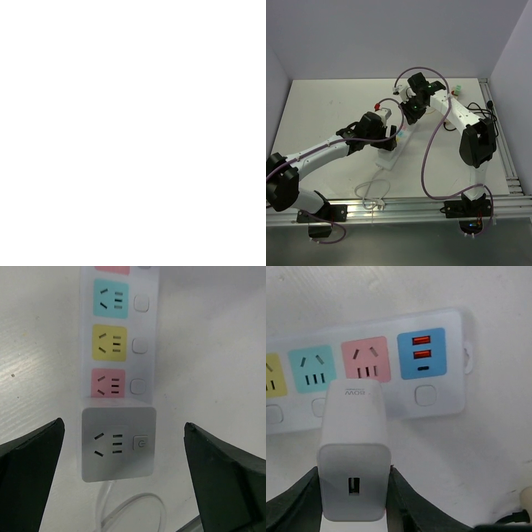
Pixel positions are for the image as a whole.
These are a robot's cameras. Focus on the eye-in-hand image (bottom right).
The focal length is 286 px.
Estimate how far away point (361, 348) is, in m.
0.212
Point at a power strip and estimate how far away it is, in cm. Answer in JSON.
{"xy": [446, 402], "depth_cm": 22.3}
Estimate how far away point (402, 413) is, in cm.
22.9
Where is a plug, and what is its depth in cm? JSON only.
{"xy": [353, 430], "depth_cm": 12.3}
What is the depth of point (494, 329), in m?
0.227
